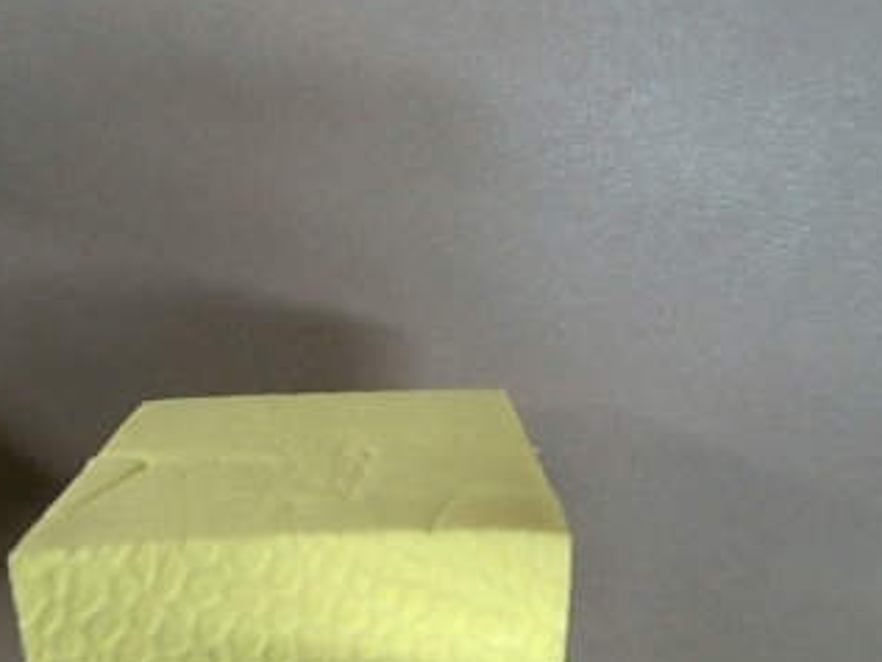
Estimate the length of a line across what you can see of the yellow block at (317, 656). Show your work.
Actual size ≈ 6.0 cm
Edges: (26, 656), (563, 656)
Apparent size = 563 − 26 = 537 px
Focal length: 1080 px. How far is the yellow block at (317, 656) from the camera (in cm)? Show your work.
Distance = focal length × actual size ÷ apparent size = 1080 × 6.0 ÷ 537 = 12.1 cm
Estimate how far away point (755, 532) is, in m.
0.228
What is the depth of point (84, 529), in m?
0.122
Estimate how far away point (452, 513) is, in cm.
12.3
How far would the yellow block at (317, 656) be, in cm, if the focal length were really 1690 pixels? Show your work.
Distance = focal length × actual size ÷ apparent size = 1690 × 6.0 ÷ 537 = 18.9 cm
